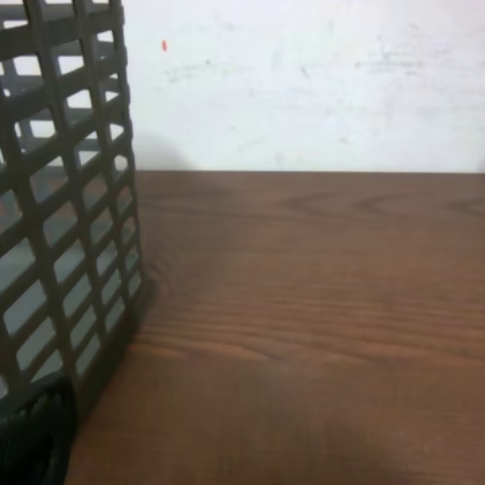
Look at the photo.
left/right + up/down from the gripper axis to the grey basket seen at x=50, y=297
11.7 cm left and 4.9 cm down.

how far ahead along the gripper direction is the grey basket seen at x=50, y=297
About 11.5 cm.

